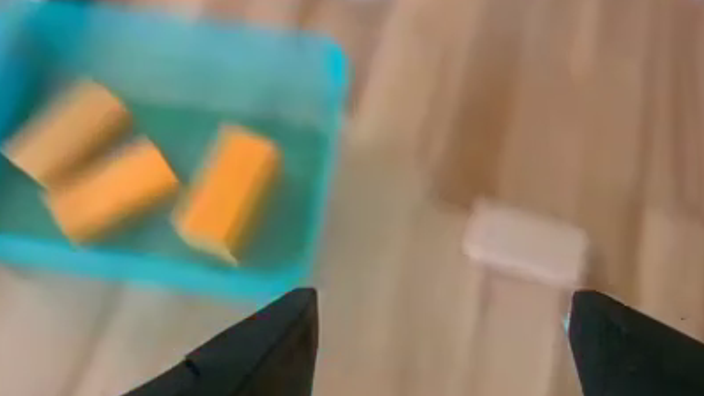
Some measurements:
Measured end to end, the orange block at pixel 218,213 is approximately 65 mm.
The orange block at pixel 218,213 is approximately 34 mm in width.
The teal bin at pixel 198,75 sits 321 mm from the camera.
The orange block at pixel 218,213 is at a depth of 280 mm.
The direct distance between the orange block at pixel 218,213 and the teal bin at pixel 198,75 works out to 91 mm.
